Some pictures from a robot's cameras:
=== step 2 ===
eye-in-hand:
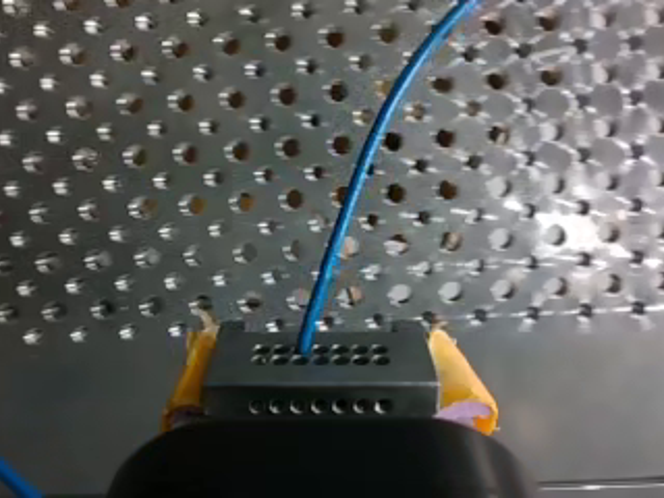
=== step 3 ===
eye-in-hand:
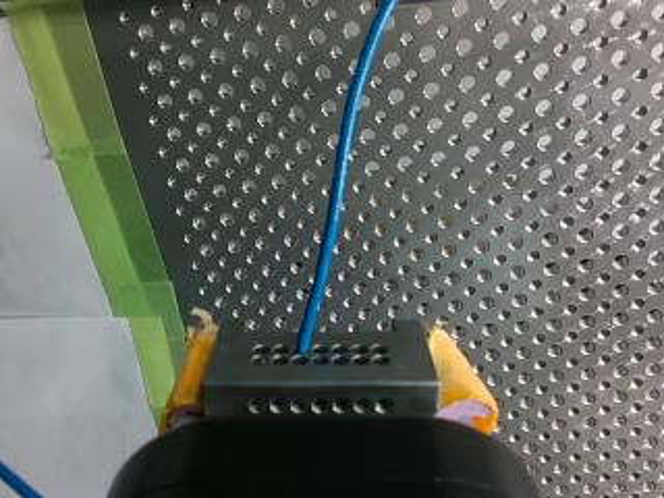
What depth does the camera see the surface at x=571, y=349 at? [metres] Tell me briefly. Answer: 0.417 meters, roughly.
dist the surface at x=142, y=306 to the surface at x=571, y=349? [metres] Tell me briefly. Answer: Around 0.297 meters, point to point.
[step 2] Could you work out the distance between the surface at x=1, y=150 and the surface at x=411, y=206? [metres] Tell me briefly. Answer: It's about 0.164 meters.
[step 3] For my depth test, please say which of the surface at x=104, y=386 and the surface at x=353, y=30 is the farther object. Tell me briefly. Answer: The surface at x=104, y=386, it's more distant.
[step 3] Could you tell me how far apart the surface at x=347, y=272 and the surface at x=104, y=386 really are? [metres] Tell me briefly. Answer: 0.221 meters or so.
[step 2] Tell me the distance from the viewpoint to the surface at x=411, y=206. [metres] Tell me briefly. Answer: Close to 0.245 meters.
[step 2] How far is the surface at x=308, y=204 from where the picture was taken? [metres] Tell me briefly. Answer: 0.245 meters or so.
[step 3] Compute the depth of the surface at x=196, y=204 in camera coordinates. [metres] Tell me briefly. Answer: About 0.409 meters.
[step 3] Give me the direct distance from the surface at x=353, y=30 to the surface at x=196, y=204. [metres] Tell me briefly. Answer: Somewhere around 0.148 meters.
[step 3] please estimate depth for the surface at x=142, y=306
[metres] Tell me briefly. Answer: Around 0.445 meters.
